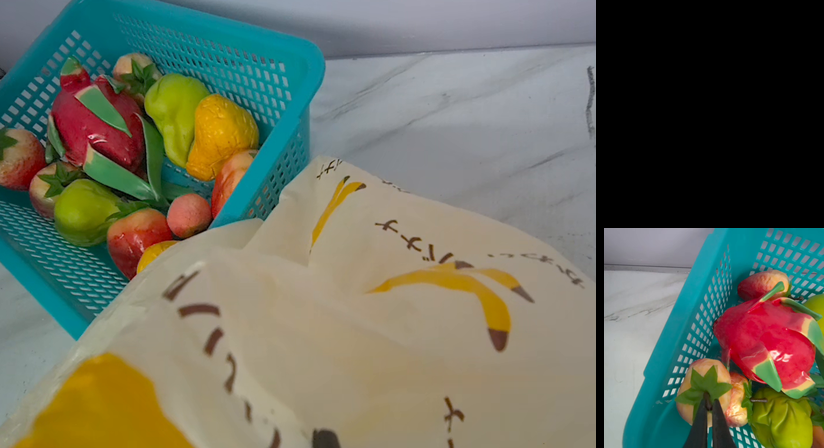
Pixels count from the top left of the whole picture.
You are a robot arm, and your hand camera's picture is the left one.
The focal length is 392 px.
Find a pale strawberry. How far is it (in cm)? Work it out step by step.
Pixel: (15, 166)
Edges: (6, 187), (24, 129)
Span in the image = √((24 − 6)² + (187 − 129)²) = 61 px
Actual span ≈ 6.0 cm
Depth = focal length × actual span ÷ span in the image = 392 × 6.0 ÷ 61 = 38.6 cm
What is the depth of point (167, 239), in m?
0.367
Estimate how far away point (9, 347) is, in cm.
41.6
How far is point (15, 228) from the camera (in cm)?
37.2
